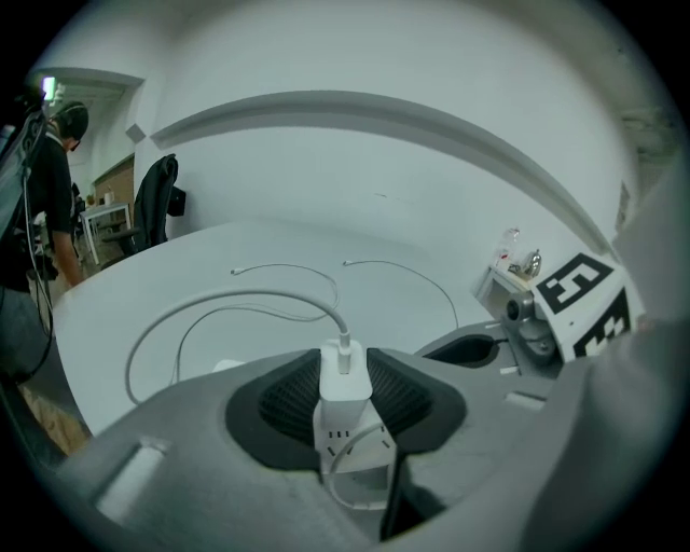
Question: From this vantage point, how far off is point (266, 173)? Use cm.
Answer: Around 95.2cm

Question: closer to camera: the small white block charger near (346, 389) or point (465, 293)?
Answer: The small white block charger near (346, 389)

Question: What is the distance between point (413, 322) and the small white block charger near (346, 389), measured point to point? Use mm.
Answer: Around 230mm

